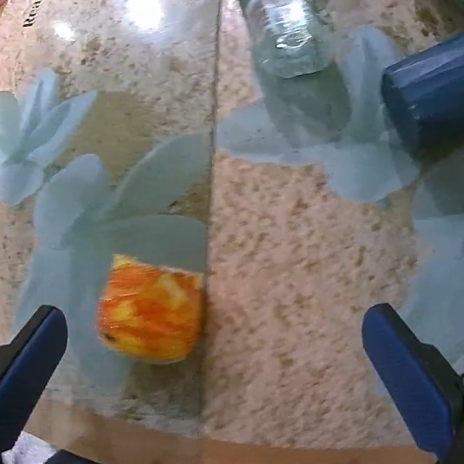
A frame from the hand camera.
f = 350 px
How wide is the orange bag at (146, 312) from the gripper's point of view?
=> 2.5 inches.
